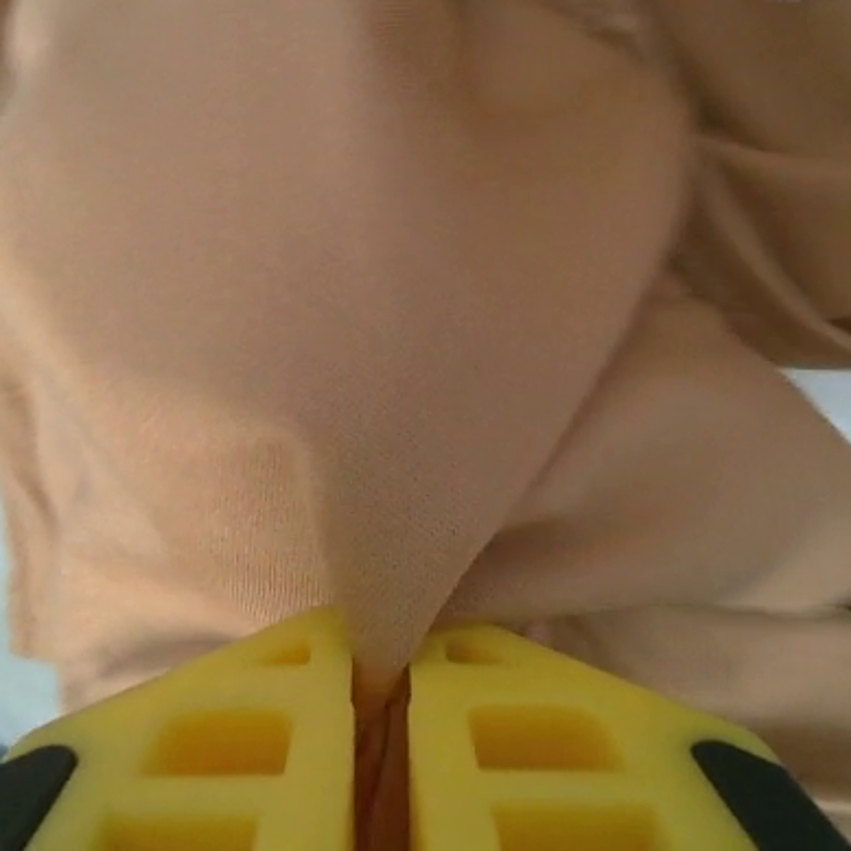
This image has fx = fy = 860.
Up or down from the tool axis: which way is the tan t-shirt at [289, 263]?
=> Up.
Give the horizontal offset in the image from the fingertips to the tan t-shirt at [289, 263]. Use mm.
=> Left: 10 millimeters.
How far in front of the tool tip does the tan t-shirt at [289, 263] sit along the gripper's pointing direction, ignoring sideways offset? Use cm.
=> 2.2 centimeters.
